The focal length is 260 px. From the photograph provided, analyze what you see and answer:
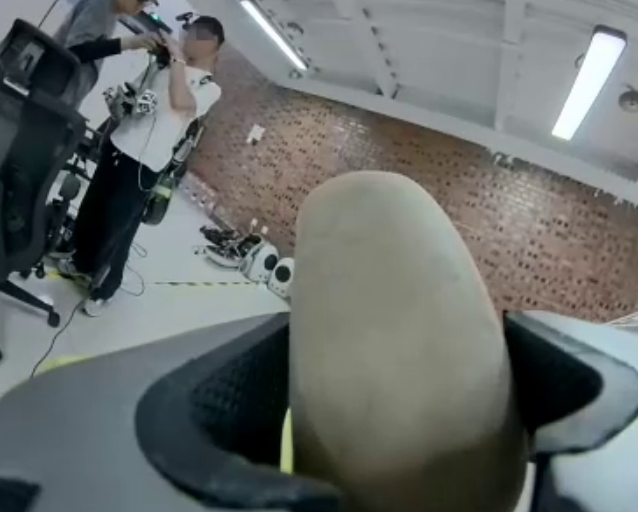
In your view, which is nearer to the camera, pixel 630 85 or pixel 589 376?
pixel 589 376

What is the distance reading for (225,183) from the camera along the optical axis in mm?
4324

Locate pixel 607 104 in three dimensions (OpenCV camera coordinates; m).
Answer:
(2.325, -1.139, 1.089)

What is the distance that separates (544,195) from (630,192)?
3.274 feet

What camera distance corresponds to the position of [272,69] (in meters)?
3.799

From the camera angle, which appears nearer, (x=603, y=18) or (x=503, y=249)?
(x=603, y=18)

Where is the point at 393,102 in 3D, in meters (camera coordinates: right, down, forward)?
(0.884, -1.954, 2.913)

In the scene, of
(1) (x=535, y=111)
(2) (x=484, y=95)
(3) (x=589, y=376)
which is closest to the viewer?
(3) (x=589, y=376)

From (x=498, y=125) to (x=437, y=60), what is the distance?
995 millimetres

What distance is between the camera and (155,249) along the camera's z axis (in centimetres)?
248.3

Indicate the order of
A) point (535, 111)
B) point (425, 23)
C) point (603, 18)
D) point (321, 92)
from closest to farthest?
point (603, 18)
point (425, 23)
point (535, 111)
point (321, 92)

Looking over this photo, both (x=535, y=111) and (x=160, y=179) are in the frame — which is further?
(x=535, y=111)

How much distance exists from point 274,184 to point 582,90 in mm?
3660

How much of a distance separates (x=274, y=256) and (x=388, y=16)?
108.02 inches

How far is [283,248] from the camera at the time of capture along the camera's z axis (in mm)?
3573

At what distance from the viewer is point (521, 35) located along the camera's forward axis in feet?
3.639

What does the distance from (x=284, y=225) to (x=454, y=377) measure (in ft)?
11.728

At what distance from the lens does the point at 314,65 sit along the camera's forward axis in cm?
365.3

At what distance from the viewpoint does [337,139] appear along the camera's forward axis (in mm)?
3315

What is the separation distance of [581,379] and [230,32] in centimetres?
450.1

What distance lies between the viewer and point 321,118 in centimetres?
348.9

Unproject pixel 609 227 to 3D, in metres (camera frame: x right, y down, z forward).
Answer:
(2.786, -0.097, 1.624)

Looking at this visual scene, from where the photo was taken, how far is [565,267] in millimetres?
1888
